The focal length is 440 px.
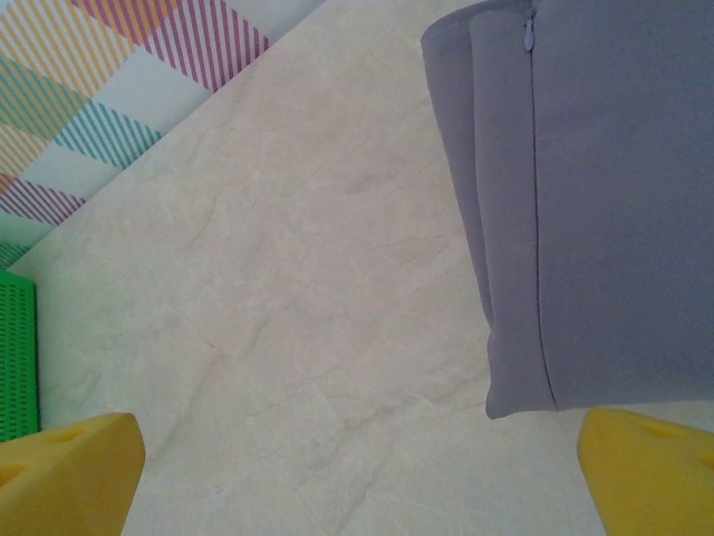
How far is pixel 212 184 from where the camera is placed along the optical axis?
1.375ft

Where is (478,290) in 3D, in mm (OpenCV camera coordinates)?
(73, 12, 252)

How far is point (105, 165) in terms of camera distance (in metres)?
0.526

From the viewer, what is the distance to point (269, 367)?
1.096 ft

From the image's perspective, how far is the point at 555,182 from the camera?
0.549 ft

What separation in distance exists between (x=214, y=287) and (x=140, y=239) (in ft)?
0.496

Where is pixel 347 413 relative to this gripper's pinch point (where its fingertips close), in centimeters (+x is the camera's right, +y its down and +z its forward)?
(-0.4, 5.9, 19.4)

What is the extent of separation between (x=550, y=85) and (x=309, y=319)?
212 mm

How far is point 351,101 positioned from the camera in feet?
1.099

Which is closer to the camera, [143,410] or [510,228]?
[510,228]

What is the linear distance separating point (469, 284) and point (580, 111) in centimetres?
11.2

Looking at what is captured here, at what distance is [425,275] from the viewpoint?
273mm

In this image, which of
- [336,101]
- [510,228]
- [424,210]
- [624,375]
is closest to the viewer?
[624,375]

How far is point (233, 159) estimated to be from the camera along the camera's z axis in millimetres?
408

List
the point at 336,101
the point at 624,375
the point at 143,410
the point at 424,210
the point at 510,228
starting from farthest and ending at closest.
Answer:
the point at 143,410 → the point at 336,101 → the point at 424,210 → the point at 510,228 → the point at 624,375

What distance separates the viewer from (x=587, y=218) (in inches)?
6.17

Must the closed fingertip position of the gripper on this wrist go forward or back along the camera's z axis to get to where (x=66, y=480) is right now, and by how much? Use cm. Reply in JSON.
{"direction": "back", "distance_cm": 2.1}

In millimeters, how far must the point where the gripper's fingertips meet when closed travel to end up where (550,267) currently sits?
100

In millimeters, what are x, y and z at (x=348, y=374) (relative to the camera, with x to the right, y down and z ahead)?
(-2, 70, 292)

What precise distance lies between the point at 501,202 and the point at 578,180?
1.12 inches

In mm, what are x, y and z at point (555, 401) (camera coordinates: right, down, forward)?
(73, 47, 155)

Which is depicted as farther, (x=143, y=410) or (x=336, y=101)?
(x=143, y=410)

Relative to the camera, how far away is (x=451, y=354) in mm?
254

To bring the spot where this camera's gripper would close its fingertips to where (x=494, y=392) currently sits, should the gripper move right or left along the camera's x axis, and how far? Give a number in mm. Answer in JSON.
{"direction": "right", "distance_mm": 54}

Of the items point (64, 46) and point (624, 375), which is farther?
point (64, 46)

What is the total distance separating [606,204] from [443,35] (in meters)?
0.127

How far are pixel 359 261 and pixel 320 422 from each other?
0.113m
